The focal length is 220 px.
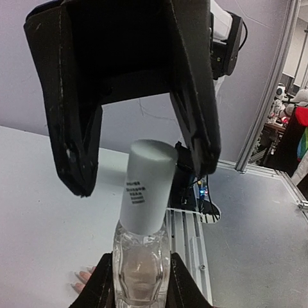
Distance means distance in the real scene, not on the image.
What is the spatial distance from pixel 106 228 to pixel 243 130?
57.9 centimetres

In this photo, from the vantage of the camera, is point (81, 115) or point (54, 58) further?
point (81, 115)

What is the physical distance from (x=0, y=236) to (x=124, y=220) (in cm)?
43.4

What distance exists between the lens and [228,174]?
0.760 meters

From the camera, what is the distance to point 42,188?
50.9 centimetres

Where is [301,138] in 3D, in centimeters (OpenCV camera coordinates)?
(95.2, -9.6, 119.3)

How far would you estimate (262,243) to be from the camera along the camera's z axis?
491 millimetres

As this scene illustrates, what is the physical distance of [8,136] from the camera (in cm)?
67.8

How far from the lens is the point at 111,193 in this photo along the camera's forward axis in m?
0.564

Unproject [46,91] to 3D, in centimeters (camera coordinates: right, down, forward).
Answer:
(-3.6, -2.1, 6.5)

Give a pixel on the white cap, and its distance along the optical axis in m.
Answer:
[147, 186], 0.068 m

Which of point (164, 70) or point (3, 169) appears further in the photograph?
point (3, 169)

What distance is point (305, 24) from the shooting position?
105.35 inches

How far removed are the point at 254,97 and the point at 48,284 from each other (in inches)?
30.85

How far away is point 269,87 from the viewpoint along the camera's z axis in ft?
2.147

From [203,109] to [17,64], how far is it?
84.3cm

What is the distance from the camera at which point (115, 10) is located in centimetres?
8.6

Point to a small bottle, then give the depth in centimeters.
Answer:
[140,270], 7.0 centimeters

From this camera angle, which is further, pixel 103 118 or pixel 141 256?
pixel 103 118
